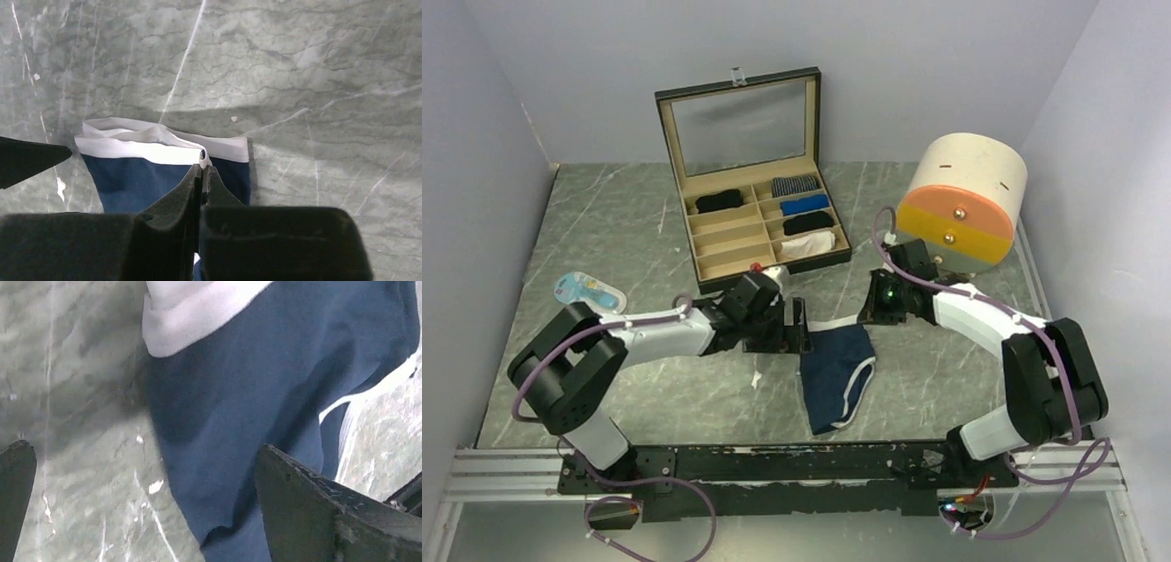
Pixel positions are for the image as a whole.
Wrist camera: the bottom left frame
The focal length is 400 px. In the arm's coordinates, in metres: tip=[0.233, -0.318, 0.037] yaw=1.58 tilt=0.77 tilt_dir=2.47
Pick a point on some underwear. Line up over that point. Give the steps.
Underwear: pixel (285, 353)
Where the gripper would land: (114, 427)
Gap right in the image ≈ 0.084 m
Gap up in the image ≈ 0.026 m
Image right, in the arm's axes = (cos(yaw), sin(yaw)) = (cos(1.58), sin(1.58)) = (-0.009, 1.000)
Image up, in the arm's axes = (-sin(yaw), cos(yaw)) = (-1.000, -0.009)
Move = gap right · image right + gap up · image up = 0.084 · (-0.009, 1.000) + 0.026 · (-1.000, -0.009) = (-0.027, 0.084) m
Target = tip + move = (0.233, -0.318) + (-0.027, 0.084) = (0.206, -0.234) m
Length of the move = √((-0.027)² + 0.084²) = 0.088 m
Lined up before the move (within 0.02 m)? 0.088 ≥ 0.02, so no
